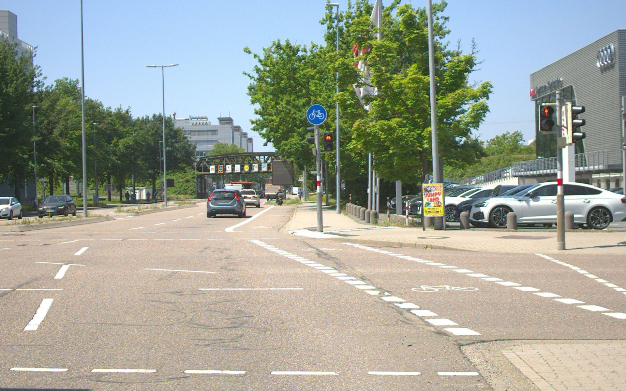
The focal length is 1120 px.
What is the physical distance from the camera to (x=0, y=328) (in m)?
11.2

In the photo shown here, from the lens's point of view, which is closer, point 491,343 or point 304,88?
point 491,343

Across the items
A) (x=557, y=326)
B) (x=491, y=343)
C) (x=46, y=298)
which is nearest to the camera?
(x=491, y=343)

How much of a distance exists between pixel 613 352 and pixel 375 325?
2649 millimetres

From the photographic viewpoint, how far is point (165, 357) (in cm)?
943

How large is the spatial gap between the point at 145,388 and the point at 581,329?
5.01 meters

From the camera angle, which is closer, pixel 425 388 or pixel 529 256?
pixel 425 388

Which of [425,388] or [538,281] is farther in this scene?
[538,281]

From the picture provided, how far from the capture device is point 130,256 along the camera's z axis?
71.8ft

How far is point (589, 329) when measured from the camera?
11.1 metres

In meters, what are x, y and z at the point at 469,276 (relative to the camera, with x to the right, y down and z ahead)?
(2.38, 1.27, 16.70)

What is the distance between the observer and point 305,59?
6834 centimetres

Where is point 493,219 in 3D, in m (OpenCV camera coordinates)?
(5.30, 0.81, 32.44)

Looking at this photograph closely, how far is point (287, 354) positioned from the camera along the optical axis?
9.58 m

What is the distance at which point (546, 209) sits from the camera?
32.3m

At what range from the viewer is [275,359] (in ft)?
30.2

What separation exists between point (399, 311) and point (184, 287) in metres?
3.89

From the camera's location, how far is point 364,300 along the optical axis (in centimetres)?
1358

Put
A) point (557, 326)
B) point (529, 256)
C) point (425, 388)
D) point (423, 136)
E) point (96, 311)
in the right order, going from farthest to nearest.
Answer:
1. point (423, 136)
2. point (529, 256)
3. point (96, 311)
4. point (557, 326)
5. point (425, 388)

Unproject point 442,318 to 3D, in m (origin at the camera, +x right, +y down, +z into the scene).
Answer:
(1.39, 1.34, 11.83)

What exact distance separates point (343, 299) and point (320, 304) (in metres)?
0.58

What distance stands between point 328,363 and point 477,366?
3.93ft

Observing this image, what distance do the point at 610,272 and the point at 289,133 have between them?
5147 cm
